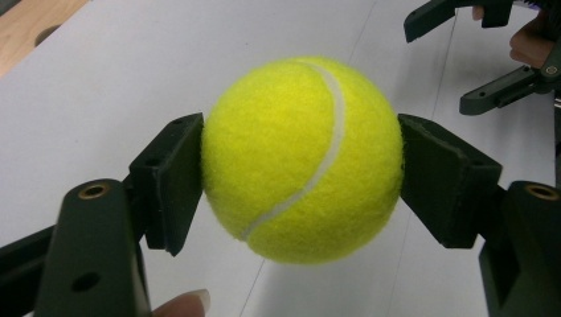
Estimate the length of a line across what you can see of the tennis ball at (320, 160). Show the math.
True size ~ 6.5 cm
Opposite edges: (203, 160), (401, 160)
Apparent size = 401 - 203 = 198 px
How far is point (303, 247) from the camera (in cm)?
8.7
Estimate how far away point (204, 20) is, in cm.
32.0
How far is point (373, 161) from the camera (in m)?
0.085
